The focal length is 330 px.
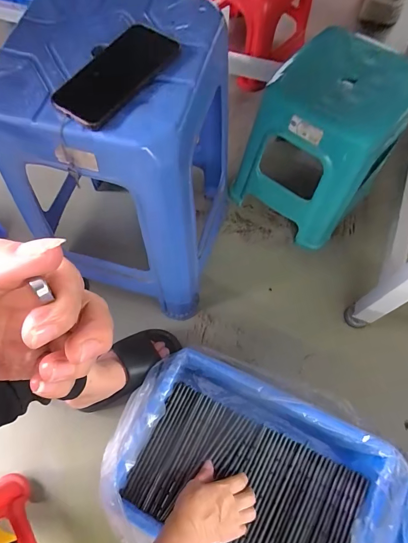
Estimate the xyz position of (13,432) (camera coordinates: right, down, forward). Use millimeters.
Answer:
(-390, 331, 587)

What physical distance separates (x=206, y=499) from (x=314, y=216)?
0.61 meters

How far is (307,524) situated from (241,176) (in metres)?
0.73

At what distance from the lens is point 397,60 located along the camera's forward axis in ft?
2.35

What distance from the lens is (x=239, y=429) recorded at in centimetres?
56.6

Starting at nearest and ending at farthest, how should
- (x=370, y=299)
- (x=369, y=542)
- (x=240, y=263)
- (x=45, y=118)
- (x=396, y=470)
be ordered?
1. (x=45, y=118)
2. (x=369, y=542)
3. (x=396, y=470)
4. (x=370, y=299)
5. (x=240, y=263)

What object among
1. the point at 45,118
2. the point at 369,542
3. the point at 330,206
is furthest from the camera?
the point at 330,206

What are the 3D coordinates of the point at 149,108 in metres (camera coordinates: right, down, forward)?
(-0.067, -0.185, 0.422)

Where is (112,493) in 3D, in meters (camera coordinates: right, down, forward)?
(-0.148, 0.363, 0.464)

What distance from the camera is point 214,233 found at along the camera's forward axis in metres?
0.76

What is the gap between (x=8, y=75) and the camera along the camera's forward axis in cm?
44.9

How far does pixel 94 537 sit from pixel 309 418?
46.3 cm

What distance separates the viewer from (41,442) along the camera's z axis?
1.942ft

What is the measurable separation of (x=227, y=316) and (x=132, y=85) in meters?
0.49

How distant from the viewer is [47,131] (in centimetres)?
41.6

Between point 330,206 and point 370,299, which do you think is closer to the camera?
point 370,299

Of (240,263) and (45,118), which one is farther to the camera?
(240,263)

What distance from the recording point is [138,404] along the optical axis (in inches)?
22.13

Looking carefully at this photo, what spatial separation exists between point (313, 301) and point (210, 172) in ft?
1.29

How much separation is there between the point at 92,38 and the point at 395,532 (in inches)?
32.84

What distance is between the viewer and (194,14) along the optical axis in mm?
502

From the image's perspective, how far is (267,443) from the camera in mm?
561

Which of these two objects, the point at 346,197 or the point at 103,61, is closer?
the point at 103,61
